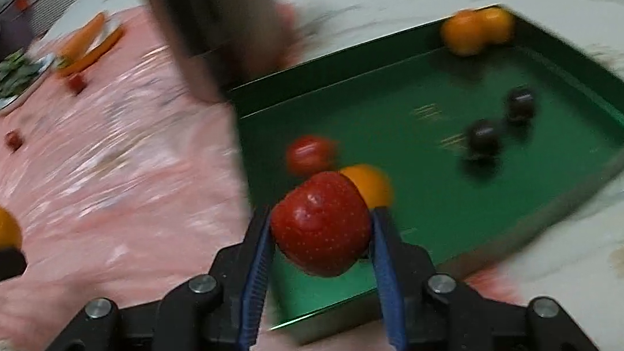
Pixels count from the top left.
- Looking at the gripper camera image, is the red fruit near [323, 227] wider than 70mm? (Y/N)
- N.
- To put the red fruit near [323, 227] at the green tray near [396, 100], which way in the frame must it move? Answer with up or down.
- Up.
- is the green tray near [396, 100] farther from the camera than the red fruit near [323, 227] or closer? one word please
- Farther.
